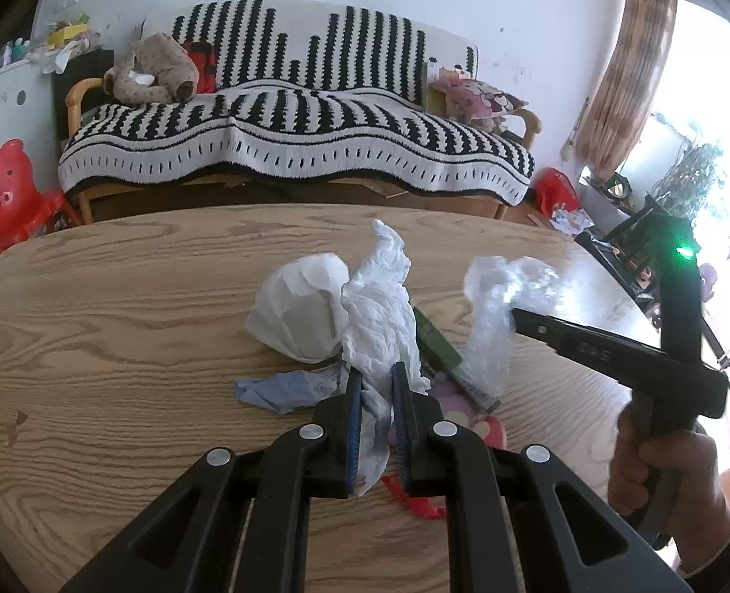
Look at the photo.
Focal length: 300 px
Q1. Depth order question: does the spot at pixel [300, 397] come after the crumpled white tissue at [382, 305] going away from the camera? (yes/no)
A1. Yes

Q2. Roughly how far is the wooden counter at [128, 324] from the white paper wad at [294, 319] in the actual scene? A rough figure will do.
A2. Roughly 16 cm

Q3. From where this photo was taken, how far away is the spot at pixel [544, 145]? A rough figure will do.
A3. Roughly 170 cm

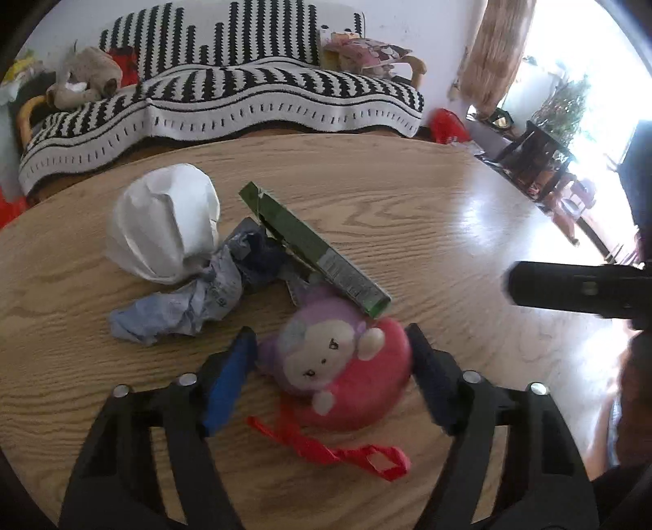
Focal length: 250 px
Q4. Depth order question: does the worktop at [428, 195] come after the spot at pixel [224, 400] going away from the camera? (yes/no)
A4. Yes

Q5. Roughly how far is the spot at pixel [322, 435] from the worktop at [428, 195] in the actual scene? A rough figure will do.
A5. Roughly 27 cm

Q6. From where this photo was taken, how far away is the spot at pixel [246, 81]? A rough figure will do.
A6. Roughly 59 cm

